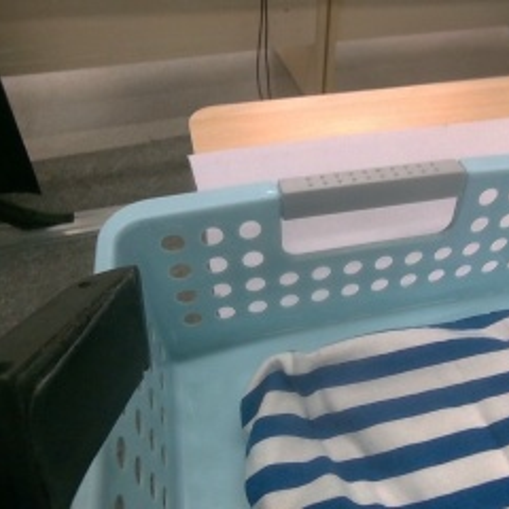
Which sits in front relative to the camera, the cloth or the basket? cloth
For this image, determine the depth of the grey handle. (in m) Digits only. 0.187
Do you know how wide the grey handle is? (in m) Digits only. 0.016
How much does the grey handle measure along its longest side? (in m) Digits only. 0.078
